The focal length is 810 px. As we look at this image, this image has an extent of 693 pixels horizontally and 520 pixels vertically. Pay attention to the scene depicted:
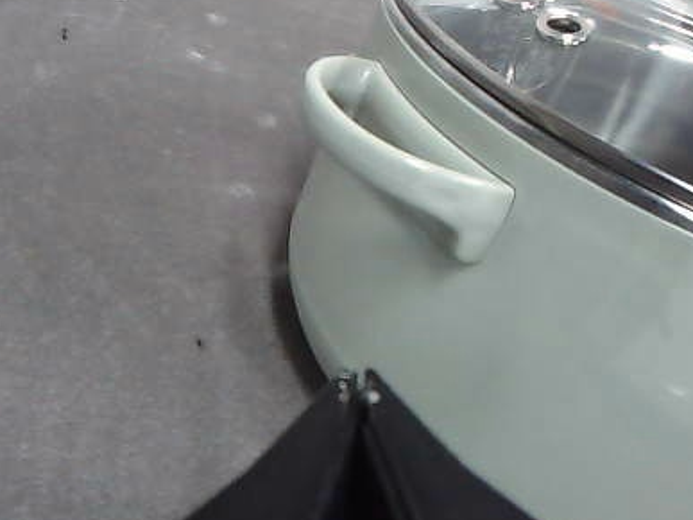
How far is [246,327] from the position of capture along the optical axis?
315 millimetres

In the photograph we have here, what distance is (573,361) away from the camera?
0.21 metres

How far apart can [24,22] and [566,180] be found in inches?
14.89

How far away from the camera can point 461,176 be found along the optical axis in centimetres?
20.5

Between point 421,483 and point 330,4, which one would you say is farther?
point 330,4

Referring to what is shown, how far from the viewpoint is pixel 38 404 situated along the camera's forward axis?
0.842 ft

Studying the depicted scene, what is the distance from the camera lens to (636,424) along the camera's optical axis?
0.21 m

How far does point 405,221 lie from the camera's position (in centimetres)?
23.4

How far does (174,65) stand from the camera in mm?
483

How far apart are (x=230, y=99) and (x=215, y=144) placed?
57 mm

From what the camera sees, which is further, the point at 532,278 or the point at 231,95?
the point at 231,95

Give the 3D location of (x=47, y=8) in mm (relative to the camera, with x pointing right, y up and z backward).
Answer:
(-181, 152, -491)

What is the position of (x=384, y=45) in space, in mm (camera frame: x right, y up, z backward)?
(12, 66, -247)

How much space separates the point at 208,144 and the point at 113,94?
0.06 meters

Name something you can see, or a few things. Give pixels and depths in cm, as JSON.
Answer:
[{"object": "steamer", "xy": [577, 321], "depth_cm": 20.8}]

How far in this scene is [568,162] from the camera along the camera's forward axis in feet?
0.64

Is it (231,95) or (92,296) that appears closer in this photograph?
(92,296)

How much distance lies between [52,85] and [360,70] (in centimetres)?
23.6
